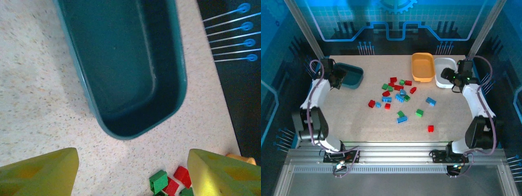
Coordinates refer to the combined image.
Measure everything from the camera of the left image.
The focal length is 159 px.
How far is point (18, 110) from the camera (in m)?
0.193
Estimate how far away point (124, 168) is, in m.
0.293
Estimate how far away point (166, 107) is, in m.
0.267
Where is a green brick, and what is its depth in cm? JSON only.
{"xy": [158, 181], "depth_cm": 33.0}
